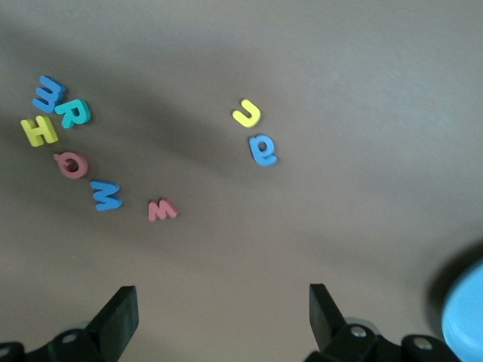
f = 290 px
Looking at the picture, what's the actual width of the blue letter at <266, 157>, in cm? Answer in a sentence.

The blue letter at <266, 157> is roughly 2.5 cm across.

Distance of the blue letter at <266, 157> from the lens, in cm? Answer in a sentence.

The depth of the blue letter at <266, 157> is 31.8 cm.

